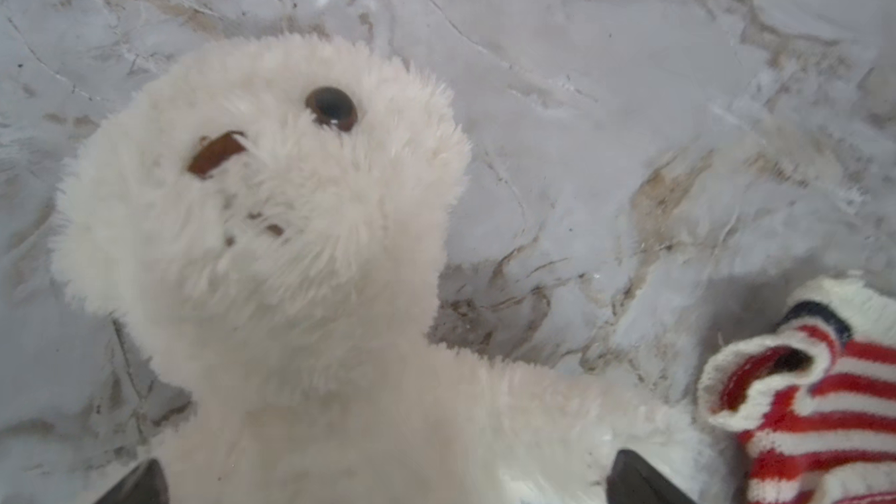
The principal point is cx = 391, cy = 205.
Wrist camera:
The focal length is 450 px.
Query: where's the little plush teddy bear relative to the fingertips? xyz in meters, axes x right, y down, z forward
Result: (-0.032, -0.059, 0.022)
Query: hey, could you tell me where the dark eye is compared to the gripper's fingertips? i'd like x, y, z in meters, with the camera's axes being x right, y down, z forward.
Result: (-0.014, -0.084, 0.035)
